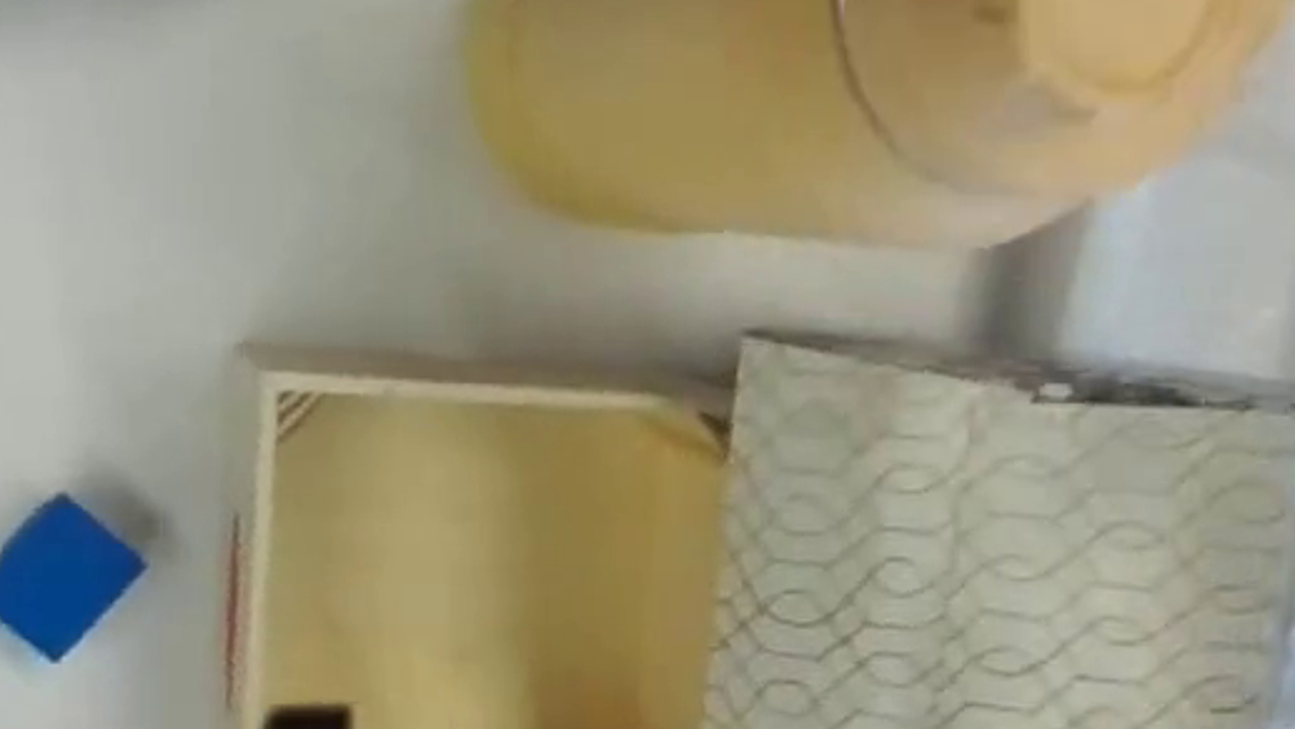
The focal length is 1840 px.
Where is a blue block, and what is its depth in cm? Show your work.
Location: (66, 567)
Edge pixels: (13, 630), (101, 525)
Size in the image = √((101 − 13)² + (630 − 525)²) = 137 px
Real size ≈ 3.6 cm
Depth = focal length × real size / size in the image = 1840 × 3.6 / 137 = 48.4 cm
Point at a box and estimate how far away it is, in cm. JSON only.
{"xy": [477, 522], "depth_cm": 52.4}
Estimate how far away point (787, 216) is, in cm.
37.6
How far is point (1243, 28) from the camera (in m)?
0.29
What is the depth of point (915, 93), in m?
0.30
